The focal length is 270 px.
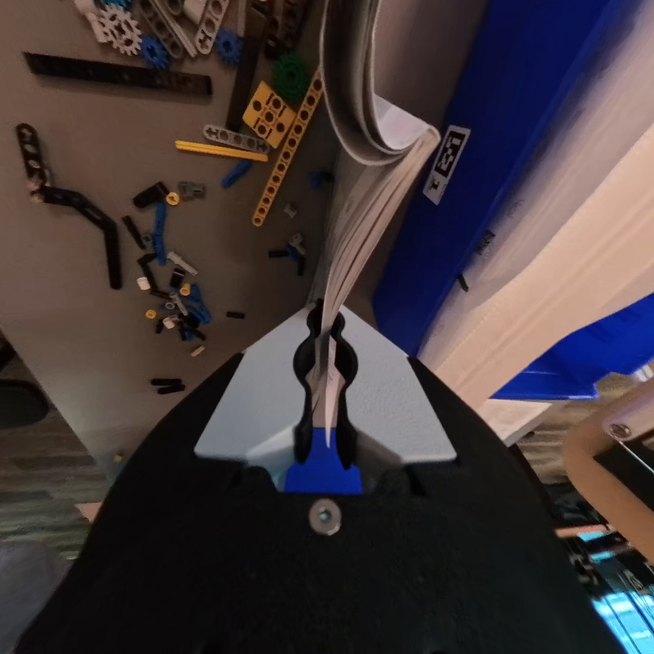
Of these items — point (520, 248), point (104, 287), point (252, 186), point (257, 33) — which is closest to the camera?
point (520, 248)

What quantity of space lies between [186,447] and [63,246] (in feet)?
0.754

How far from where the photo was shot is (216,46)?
142 millimetres

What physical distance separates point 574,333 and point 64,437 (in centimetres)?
218.9

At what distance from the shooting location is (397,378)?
8.5 cm

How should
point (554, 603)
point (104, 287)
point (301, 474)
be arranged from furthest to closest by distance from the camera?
point (301, 474) > point (104, 287) > point (554, 603)

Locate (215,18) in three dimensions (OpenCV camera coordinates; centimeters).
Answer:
(-5.6, -15.4, 13.7)

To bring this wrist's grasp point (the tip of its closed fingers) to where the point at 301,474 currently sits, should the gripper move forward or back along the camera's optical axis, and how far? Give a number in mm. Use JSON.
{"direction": "forward", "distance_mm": 206}

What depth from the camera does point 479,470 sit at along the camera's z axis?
0.200ft

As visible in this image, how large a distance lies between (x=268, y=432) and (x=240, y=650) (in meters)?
0.036

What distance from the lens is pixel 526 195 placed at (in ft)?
0.364

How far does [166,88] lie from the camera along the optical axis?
0.493 ft

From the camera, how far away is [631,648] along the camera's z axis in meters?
4.034

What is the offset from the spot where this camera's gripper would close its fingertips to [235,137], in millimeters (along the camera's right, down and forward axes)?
(-57, -105, 20)

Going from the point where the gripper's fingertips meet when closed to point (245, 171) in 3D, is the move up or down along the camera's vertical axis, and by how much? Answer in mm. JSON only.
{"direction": "up", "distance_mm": 90}

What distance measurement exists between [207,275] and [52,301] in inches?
5.13

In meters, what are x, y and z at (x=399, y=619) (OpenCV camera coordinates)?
(0.010, 0.042, 0.039)

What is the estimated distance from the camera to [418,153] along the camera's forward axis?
2.98 inches

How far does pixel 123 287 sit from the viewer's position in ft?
0.758

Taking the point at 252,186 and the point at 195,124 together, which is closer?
the point at 195,124

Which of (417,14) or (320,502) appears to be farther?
(417,14)

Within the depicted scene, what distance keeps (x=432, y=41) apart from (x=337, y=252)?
0.154 metres

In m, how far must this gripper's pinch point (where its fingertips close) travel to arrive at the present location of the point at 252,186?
0.107

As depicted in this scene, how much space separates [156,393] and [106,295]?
0.465 ft

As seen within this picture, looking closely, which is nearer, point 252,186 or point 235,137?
point 235,137

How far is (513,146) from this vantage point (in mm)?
112

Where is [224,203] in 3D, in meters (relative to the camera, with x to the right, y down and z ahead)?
(-0.074, -0.089, 0.198)
